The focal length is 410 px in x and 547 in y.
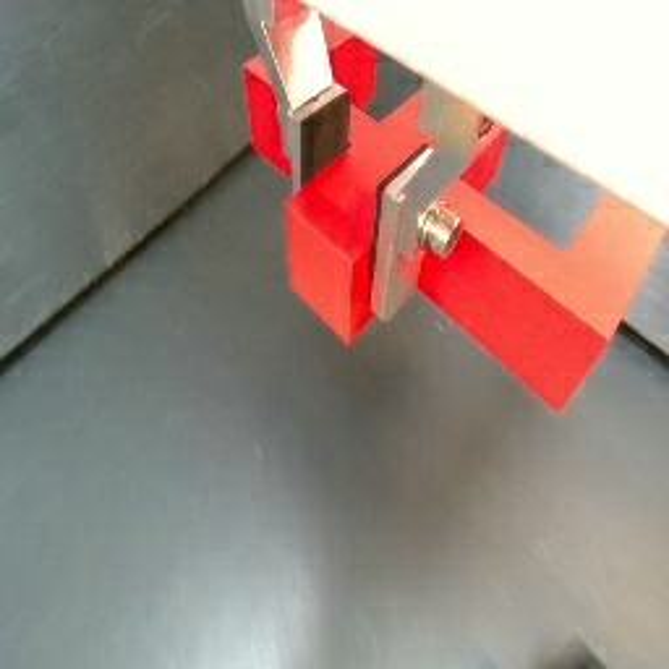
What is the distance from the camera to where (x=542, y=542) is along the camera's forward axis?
0.196 m

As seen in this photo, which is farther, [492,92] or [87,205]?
[87,205]

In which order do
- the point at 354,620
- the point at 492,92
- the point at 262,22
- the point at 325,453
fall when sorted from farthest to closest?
the point at 325,453
the point at 354,620
the point at 262,22
the point at 492,92

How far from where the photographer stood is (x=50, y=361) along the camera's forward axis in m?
0.231

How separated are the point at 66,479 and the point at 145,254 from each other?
112mm

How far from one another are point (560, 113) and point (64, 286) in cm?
25.6

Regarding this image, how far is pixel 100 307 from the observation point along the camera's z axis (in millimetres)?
247

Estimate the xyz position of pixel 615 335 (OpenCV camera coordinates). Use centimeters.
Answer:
(17.4, -0.1, 24.4)

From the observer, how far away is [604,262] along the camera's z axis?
5.31 inches

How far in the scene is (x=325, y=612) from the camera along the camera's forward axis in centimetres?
18.3

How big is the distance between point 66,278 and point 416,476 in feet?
0.703

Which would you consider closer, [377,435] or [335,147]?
[335,147]

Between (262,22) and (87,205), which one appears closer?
(262,22)

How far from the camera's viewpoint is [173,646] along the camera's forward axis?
0.176 m

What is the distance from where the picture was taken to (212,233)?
0.271 metres

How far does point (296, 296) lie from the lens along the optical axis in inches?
9.89

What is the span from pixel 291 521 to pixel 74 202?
0.184 meters

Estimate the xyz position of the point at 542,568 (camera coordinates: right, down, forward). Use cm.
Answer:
(10.2, 8.2, 19.1)

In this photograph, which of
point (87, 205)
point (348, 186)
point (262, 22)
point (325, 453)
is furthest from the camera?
point (87, 205)

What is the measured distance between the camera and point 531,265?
133mm

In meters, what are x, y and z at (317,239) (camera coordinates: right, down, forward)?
(-0.003, -0.026, 0.142)

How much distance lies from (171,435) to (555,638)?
0.197 metres

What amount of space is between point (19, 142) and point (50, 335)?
81mm
